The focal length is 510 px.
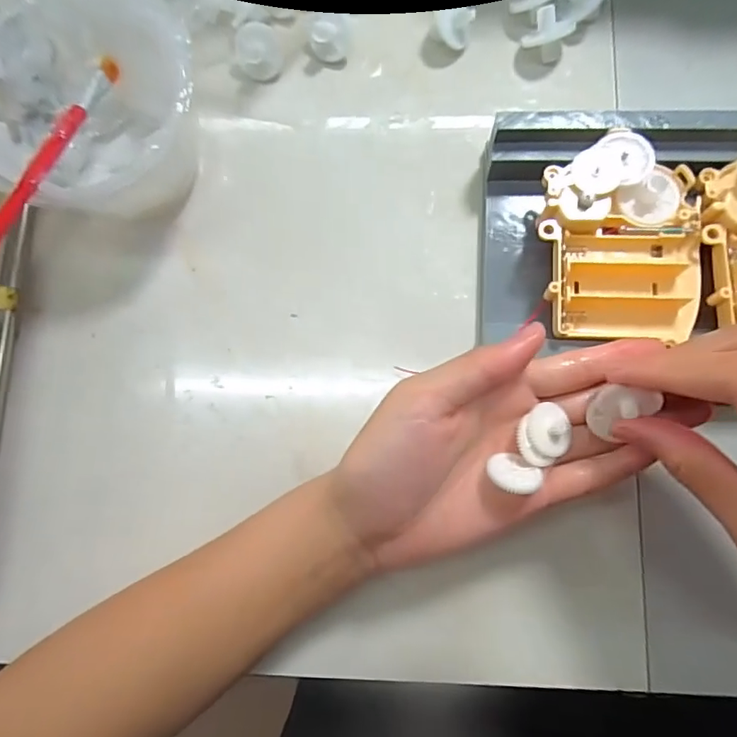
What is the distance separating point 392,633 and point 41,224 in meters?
0.30

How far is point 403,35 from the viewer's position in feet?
0.99

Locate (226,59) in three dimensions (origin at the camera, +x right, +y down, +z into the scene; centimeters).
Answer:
(-8.5, -18.5, 30.7)

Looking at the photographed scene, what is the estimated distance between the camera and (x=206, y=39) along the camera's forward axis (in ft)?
1.00

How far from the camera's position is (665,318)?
23.7cm

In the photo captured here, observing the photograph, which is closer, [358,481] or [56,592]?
[358,481]

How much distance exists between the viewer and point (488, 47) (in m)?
0.30

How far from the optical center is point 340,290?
0.922 ft

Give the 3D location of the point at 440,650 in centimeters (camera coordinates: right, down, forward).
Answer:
(3.6, 14.3, 25.6)

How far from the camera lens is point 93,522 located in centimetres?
27.4

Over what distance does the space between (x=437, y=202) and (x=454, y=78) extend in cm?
7.9

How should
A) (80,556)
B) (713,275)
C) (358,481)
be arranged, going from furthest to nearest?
(80,556) → (713,275) → (358,481)

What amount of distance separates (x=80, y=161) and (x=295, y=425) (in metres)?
0.20

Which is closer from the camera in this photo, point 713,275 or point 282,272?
point 713,275

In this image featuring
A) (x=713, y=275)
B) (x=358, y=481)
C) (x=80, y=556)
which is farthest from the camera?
(x=80, y=556)

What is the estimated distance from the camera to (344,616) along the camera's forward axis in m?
0.25

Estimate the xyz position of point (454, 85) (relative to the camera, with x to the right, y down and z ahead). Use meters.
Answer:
(0.050, -0.165, 0.298)

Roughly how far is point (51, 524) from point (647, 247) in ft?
1.10

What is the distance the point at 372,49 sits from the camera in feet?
0.99

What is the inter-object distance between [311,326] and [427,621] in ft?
0.54

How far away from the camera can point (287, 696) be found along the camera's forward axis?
1.348ft

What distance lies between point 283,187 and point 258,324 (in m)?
0.08
